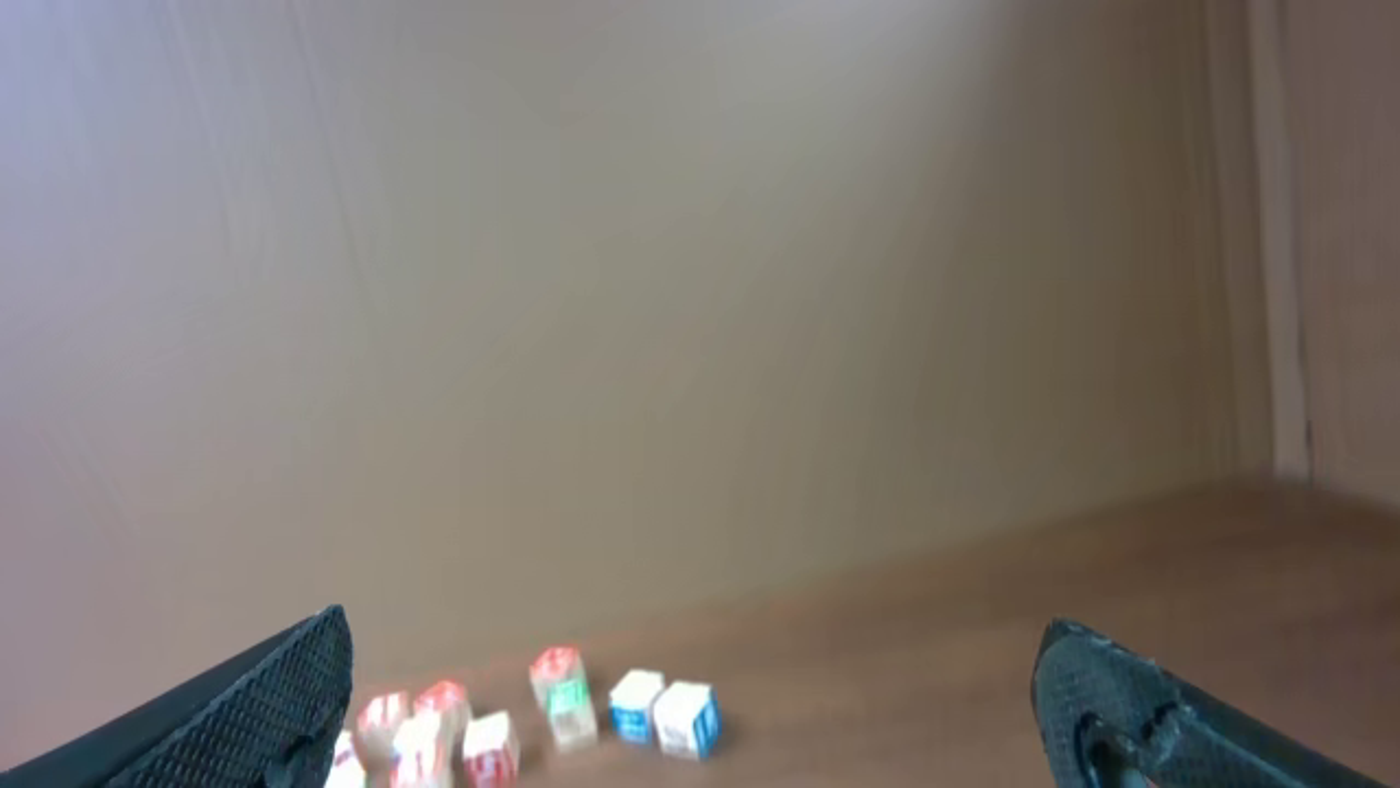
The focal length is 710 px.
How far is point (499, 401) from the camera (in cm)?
61.7
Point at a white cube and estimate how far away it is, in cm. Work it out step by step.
Pixel: (687, 710)
Edges: (655, 720), (718, 720)
Size in the image = 718 - 655 = 63 px
Real size ~ 4.2 cm
Depth = focal length * real size / size in the image = 710 * 4.2 / 63 = 47.3 cm
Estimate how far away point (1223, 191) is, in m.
0.614
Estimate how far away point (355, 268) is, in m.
0.590
